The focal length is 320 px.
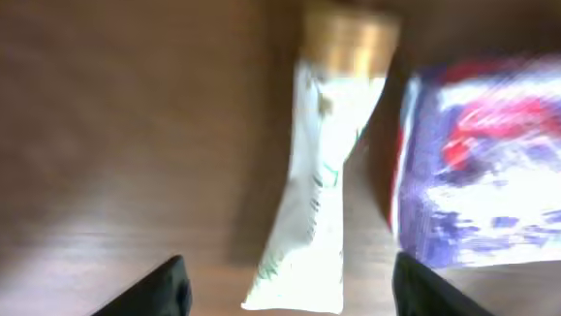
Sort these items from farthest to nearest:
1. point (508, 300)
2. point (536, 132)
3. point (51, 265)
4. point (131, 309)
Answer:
1. point (508, 300)
2. point (51, 265)
3. point (536, 132)
4. point (131, 309)

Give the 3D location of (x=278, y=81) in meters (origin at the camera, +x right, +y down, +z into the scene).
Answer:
(-0.001, -0.049, 0.203)

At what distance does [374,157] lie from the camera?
0.22 m

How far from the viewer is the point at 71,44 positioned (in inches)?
7.62

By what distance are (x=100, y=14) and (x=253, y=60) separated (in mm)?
92

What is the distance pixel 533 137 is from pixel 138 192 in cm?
24.6

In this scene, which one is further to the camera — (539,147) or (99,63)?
(99,63)

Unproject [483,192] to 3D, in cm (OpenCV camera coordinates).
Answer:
(11.0, 1.9, 16.4)

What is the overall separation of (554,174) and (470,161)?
46 millimetres

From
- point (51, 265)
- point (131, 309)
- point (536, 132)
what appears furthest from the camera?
point (51, 265)

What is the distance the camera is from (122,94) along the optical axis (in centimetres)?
20.5

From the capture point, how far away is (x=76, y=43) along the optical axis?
0.635ft

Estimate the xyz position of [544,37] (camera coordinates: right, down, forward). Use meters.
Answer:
(0.167, -0.077, 0.192)

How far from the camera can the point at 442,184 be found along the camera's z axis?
0.556 ft

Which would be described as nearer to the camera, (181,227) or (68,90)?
(68,90)

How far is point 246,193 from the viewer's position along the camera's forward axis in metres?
0.23

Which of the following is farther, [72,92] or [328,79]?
[72,92]

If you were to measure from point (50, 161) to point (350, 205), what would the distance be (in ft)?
0.71

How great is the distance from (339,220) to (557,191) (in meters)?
0.12

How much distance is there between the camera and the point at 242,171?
8.94 inches

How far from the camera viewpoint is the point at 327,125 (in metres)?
0.16

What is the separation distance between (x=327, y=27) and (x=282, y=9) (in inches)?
2.17

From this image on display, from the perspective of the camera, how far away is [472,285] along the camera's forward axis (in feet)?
0.89
